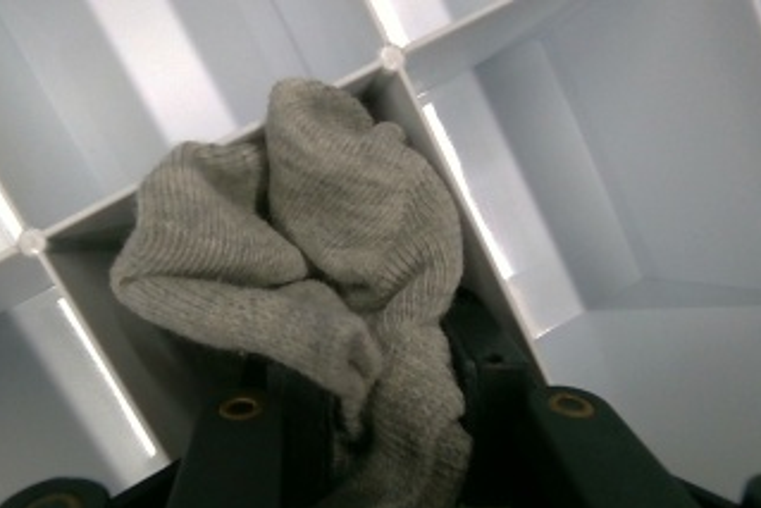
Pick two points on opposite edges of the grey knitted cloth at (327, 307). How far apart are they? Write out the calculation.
Physical span ≈ 5.5 cm
Endpoints: (214, 145), (457, 493)
Span in pixels = √((457 − 214)² + (493 − 145)²) = 424 px
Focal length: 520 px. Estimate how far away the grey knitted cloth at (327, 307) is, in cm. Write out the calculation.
Depth = focal length × physical span / span in pixels = 520 × 5.5 / 424 = 6.7 cm
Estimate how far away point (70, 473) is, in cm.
12.7
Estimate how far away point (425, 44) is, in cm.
7.8
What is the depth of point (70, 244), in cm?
8.1
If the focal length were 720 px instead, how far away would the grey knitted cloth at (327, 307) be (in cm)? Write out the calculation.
Depth = focal length × physical span / span in pixels = 720 × 5.5 / 424 = 9.3 cm
